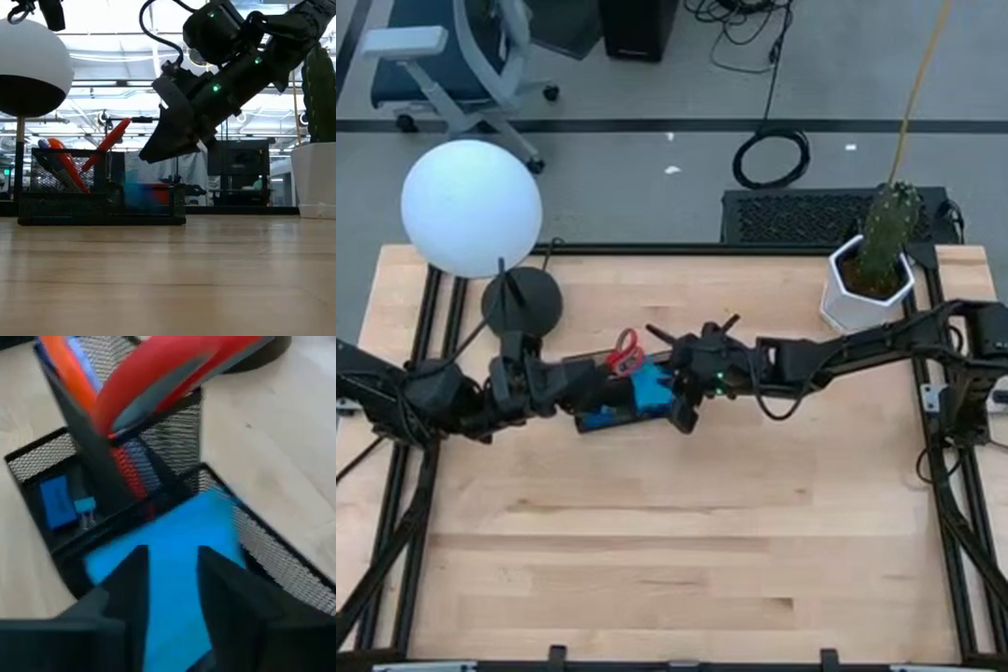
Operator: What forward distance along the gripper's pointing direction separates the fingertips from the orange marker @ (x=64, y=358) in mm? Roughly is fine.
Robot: 73 millimeters
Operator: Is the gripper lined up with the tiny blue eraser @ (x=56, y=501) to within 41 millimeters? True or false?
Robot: false
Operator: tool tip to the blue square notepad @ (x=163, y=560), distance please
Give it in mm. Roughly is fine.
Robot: 52 millimeters
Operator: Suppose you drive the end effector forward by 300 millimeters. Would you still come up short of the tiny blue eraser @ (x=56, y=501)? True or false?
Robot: false
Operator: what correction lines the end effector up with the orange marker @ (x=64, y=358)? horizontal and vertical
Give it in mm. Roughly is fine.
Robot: 50 millimeters to the left, then 72 millimeters up
